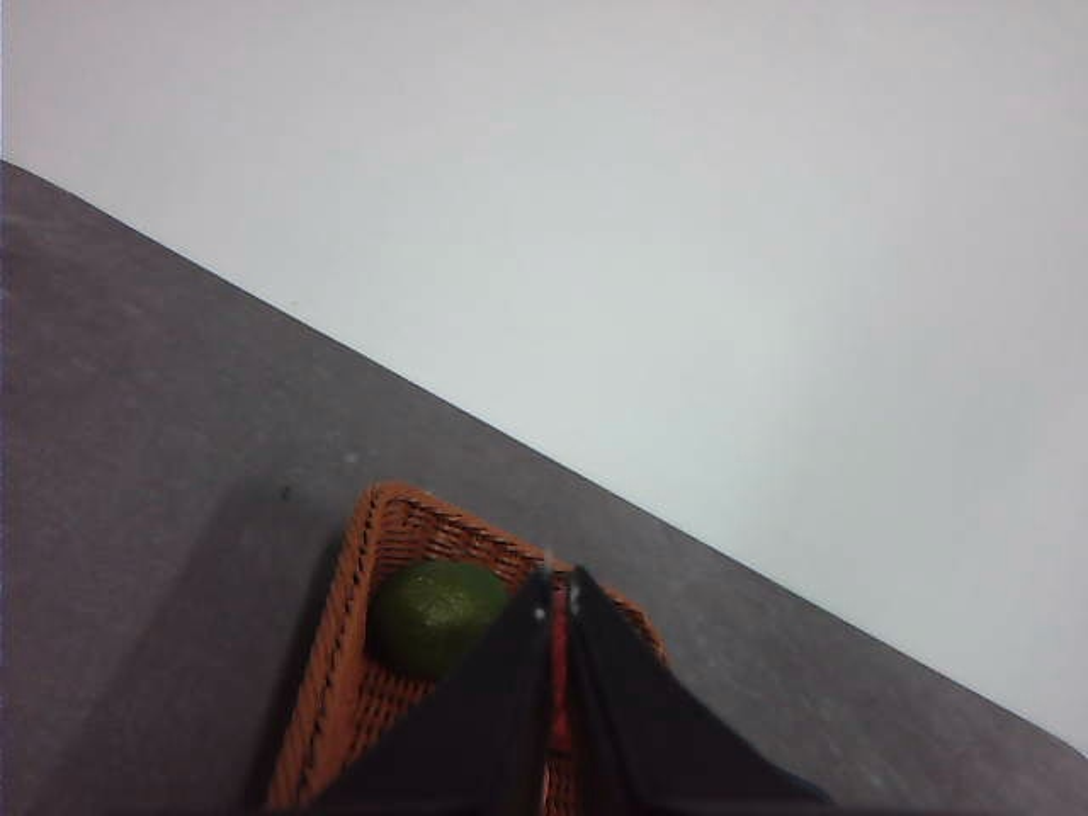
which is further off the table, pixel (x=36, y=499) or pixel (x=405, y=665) pixel (x=405, y=665)
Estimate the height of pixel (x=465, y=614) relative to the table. 60 mm
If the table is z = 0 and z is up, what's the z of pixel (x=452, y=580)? 67 mm
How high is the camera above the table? 262 mm
